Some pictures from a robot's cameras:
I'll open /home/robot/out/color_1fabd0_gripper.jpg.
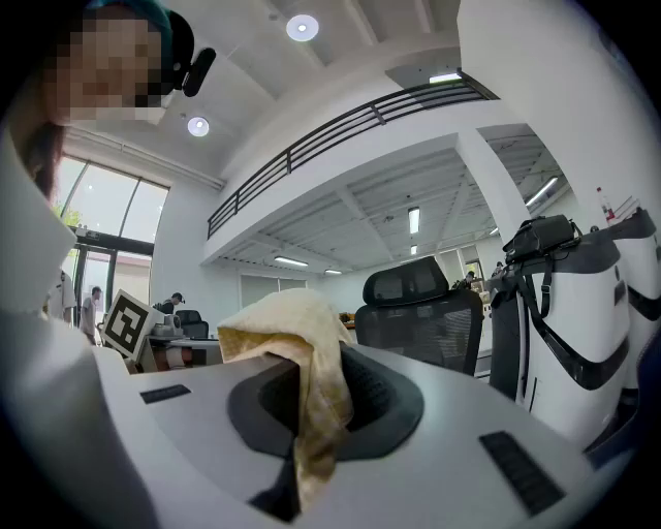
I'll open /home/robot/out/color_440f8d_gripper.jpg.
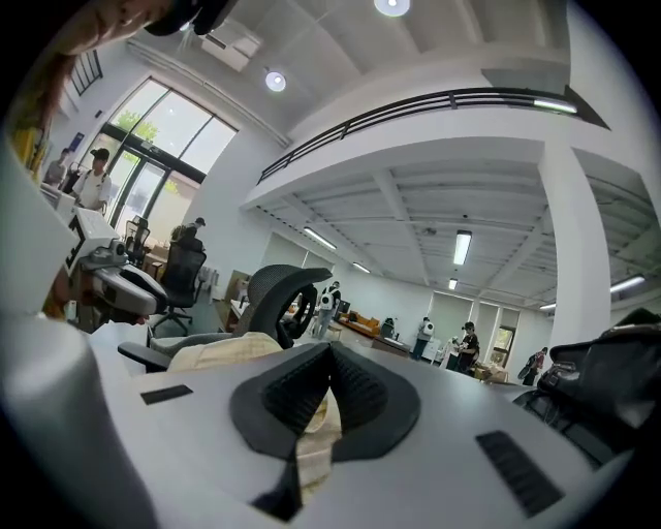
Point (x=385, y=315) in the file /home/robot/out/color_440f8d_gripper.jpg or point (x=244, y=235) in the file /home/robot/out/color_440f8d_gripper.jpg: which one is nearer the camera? Point (x=244, y=235) in the file /home/robot/out/color_440f8d_gripper.jpg
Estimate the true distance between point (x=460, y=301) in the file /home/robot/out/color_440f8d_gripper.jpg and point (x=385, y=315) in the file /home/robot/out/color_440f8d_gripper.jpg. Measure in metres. About 2.94 metres
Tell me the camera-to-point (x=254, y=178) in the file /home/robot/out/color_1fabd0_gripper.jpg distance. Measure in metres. About 2.72 metres
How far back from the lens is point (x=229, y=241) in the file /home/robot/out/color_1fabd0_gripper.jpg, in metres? About 2.57 metres
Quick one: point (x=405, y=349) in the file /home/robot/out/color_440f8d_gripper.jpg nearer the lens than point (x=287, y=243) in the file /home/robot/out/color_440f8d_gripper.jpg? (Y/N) Y
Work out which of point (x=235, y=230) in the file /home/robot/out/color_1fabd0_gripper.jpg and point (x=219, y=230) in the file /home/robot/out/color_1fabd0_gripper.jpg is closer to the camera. Point (x=235, y=230) in the file /home/robot/out/color_1fabd0_gripper.jpg
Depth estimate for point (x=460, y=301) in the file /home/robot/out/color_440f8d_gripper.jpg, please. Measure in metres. About 4.75 metres
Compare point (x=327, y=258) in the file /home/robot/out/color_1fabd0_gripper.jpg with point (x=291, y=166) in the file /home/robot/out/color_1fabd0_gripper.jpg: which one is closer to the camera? Point (x=291, y=166) in the file /home/robot/out/color_1fabd0_gripper.jpg
